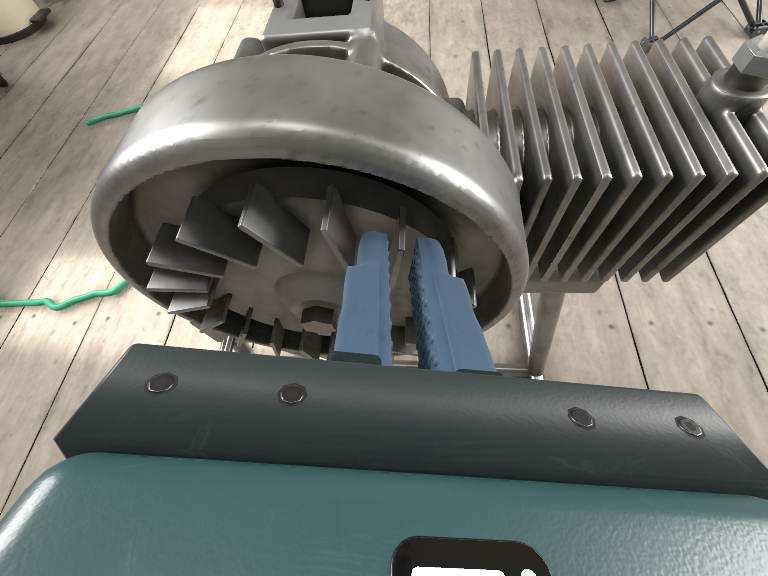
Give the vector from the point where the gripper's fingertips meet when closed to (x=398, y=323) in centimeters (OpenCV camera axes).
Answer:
(0.5, 4.0, 11.5)

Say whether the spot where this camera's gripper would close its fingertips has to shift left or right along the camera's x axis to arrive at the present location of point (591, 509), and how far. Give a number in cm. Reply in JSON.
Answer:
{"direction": "right", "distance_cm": 2.2}

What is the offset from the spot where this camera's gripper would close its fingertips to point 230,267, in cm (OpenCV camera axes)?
(-9.4, 0.2, 5.2)

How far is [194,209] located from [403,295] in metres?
0.123

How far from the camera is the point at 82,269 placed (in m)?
0.847

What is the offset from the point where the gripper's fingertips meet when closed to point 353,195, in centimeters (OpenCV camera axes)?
(-2.0, -2.7, 0.6)

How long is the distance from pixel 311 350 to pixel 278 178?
161 mm

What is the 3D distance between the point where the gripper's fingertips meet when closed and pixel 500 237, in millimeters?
46

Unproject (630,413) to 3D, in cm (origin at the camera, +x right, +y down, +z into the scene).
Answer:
(4.5, 2.3, 6.6)

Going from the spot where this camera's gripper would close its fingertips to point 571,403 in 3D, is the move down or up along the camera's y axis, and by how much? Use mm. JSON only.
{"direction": "down", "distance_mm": 35}

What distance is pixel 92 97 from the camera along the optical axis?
3.918ft

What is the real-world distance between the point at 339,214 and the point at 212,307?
5.72 inches

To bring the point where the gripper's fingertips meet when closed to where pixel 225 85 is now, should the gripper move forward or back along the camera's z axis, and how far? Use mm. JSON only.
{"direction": "back", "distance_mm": 20}

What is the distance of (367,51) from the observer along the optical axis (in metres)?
0.188

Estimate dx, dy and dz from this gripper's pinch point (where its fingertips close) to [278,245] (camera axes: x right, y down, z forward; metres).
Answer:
(-0.050, -0.004, -0.002)

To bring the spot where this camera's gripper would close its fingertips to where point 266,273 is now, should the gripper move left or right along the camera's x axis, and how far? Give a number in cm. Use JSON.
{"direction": "left", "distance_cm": 7.4}

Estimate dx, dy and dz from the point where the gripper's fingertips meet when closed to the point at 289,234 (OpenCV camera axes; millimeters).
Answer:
(-48, -10, 5)

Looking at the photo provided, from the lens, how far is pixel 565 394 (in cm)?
6.7

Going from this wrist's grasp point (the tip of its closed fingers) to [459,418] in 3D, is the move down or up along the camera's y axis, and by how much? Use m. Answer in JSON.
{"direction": "down", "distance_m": 0.036}

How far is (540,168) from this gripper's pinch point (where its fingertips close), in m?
0.098
